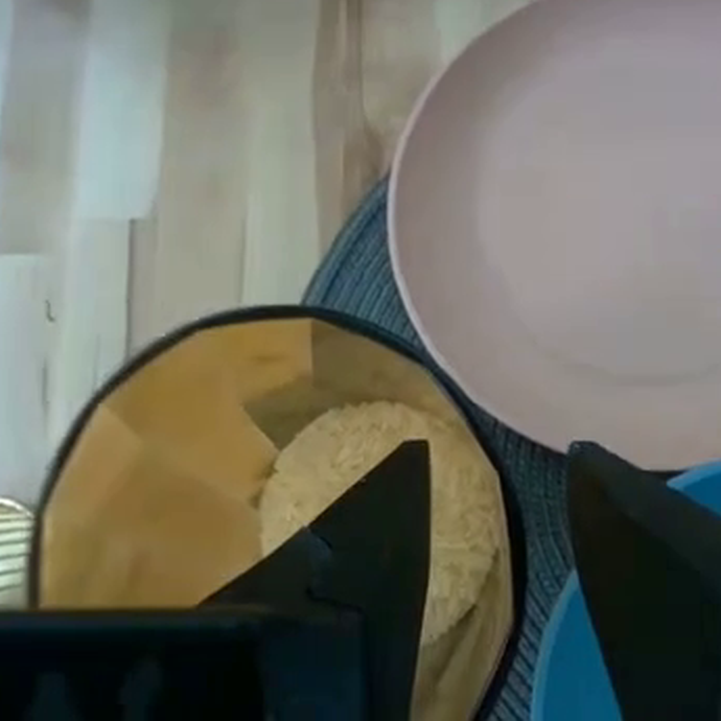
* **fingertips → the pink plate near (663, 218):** 19.2 centimetres
